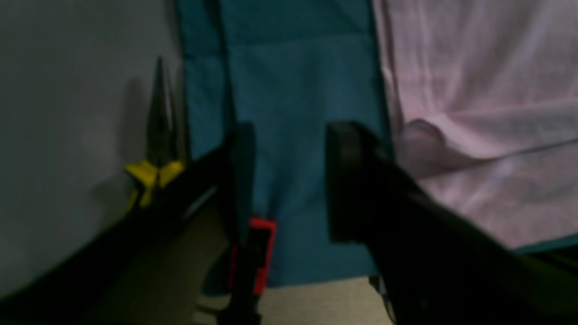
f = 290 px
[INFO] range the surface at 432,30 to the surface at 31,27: 0.288 m
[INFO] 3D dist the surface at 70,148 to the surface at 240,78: 0.133 m
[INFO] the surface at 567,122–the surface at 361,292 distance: 0.200 m
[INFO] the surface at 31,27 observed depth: 0.210 m
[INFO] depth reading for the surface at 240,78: 0.209 m
